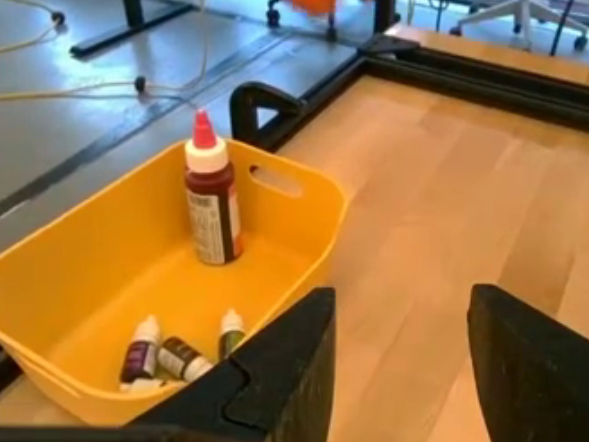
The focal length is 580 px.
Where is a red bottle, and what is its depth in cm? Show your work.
Pixel: (207, 205)
Endpoints: (184, 190), (235, 185)
Apparent size = √((235 - 184)² + (190 - 185)²) = 51 px
Real size ≈ 3.4 cm
Depth = focal length · real size / apparent size = 580 · 3.4 / 51 = 38.7 cm
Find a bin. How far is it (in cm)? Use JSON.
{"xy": [135, 306], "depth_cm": 40.2}
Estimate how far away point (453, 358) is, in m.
0.381
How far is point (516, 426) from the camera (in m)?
0.083
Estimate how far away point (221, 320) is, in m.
0.378
